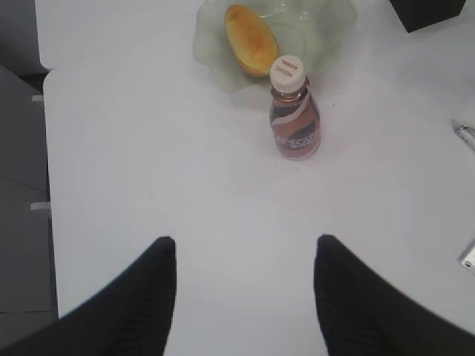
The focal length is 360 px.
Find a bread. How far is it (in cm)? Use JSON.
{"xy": [253, 42], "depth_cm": 47.5}
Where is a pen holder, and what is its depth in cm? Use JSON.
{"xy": [418, 14], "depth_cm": 47.2}
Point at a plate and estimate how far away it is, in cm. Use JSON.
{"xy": [309, 29], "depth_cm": 53.5}
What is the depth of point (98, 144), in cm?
55.3
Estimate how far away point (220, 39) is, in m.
0.53
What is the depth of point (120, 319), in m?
0.07
